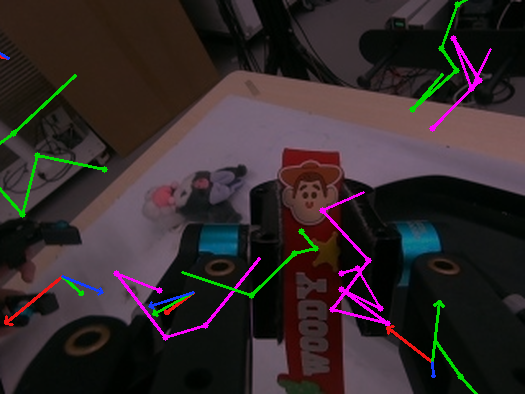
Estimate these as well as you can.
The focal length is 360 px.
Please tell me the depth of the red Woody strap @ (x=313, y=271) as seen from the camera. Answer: about 8.7 cm
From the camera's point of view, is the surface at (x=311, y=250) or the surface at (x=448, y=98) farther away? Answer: the surface at (x=448, y=98)
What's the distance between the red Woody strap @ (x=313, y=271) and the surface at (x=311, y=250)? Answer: about 0.6 cm
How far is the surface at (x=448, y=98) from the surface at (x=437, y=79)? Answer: about 12.3 cm
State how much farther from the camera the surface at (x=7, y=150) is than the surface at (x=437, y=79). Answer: about 88.6 cm
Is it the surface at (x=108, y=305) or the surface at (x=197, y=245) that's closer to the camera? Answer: the surface at (x=197, y=245)
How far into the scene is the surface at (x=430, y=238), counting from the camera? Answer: about 7.7 cm
